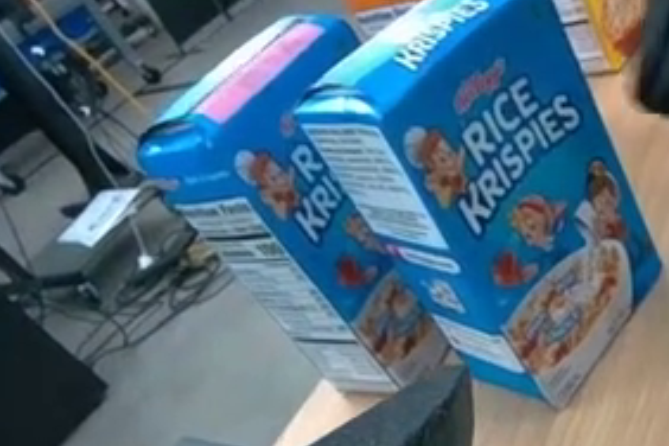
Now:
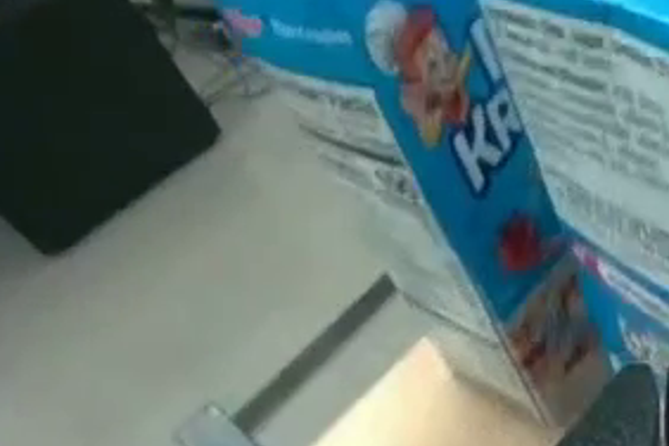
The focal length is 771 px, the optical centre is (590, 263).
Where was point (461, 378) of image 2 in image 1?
[348, 394]
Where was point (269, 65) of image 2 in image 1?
[184, 205]
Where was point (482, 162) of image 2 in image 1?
[315, 227]
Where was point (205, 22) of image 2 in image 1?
[71, 287]
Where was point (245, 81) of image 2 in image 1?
[124, 331]
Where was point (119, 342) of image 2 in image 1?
out of view
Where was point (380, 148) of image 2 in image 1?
[255, 229]
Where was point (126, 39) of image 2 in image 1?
out of view
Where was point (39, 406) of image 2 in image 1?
out of view
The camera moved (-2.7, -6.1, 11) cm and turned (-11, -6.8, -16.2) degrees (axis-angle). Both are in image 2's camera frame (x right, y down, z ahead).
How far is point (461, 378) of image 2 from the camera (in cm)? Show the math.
Match in image 1: (348, 394)
Lens distortion: small
Corrected for the turn = (348, 394) rotated by (11, 6.8, 16.2) degrees = (440, 188)
Shift in y = 188 − 378 = -190 px
Pixels from centre = 188 − 263 = -75 px
Depth = (focal length × move down − pixels from centre × move ahead) ÷ shift = (771 × (-6.1) − (-75) × 11) ÷ (-190) = (-4703.1 − (-825)) ÷ (-190) = -3878.1 ÷ (-190) = 20.4 cm
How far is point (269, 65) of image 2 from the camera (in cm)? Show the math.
Match in image 1: (184, 205)
Lens distortion: small
Corrected for the turn = (184, 205) rotated by (11, 6.8, 16.2) degrees = (330, -39)
Shift in y = -39 − 65 = -104 px
Pixels from centre = -39 − 263 = -302 px
Depth = (focal length × move down − pixels from centre × move ahead) ÷ shift = (771 × (-6.1) − (-302) × 11) ÷ (-104) = (-4703.1 − (-3322)) ÷ (-104) = -1381.1 ÷ (-104) = 13.3 cm
